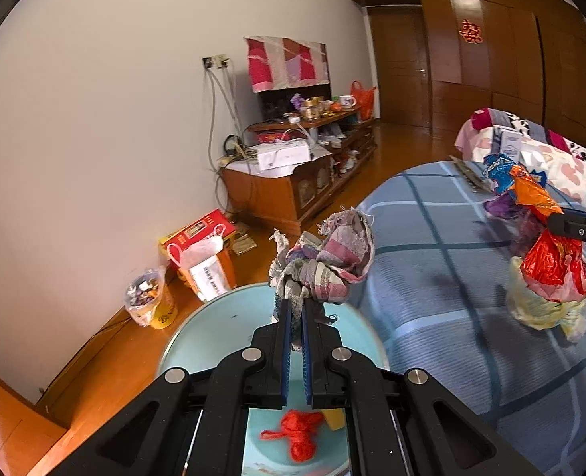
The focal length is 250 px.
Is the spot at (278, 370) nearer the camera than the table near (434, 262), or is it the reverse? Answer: the spot at (278, 370)
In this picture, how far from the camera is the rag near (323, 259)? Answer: 13 centimetres
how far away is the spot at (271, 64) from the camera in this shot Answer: 120 centimetres
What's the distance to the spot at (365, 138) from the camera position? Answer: 195 centimetres
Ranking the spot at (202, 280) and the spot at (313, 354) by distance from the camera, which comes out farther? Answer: the spot at (202, 280)
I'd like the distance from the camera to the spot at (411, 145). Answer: 255 centimetres
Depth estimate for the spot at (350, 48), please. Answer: 243 centimetres
